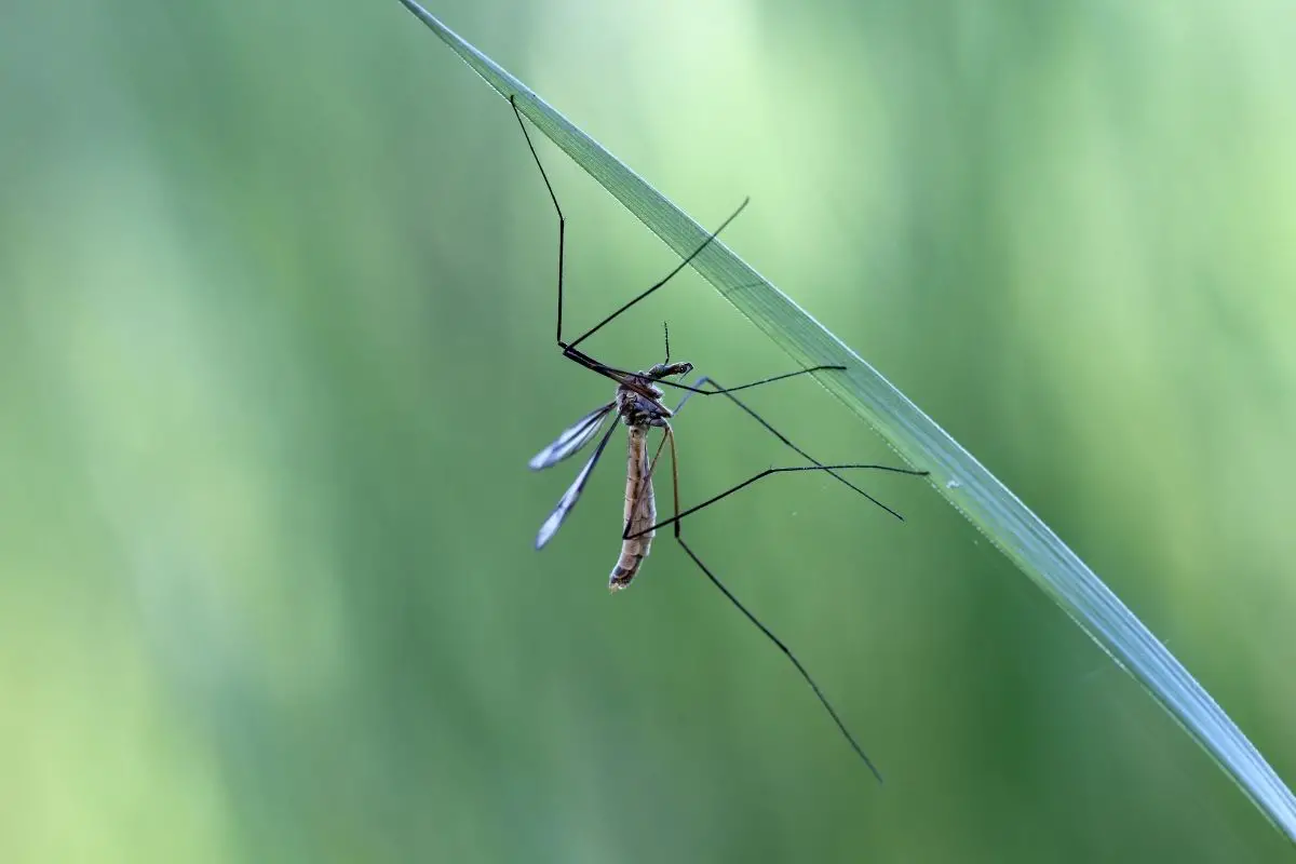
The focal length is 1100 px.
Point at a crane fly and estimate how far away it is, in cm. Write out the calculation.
Position in the image: (639, 463)
Edge pixels: (510, 102), (877, 774)
Size in the image = √((877 − 510)² + (774 − 102)²) = 766 px
Actual size ≈ 5.1 cm
Depth = focal length × actual size / size in the image = 1100 × 5.1 / 766 = 7.3 cm
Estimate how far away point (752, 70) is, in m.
0.075
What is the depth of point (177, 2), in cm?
7.6
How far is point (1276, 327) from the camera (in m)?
0.067
